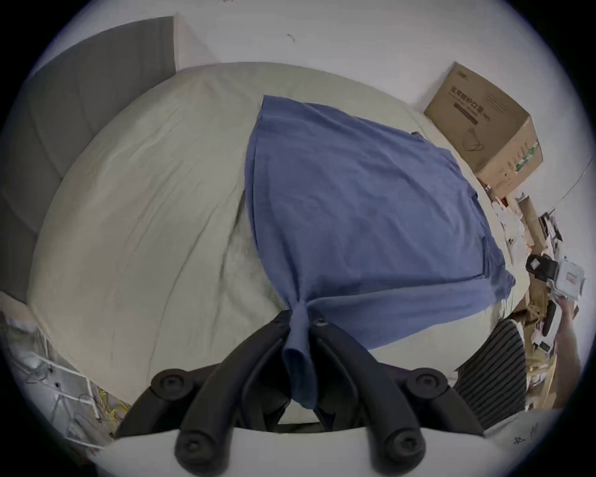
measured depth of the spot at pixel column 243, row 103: 323 millimeters.
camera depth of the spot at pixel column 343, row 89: 535 millimeters.
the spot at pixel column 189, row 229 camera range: 172 millimeters.
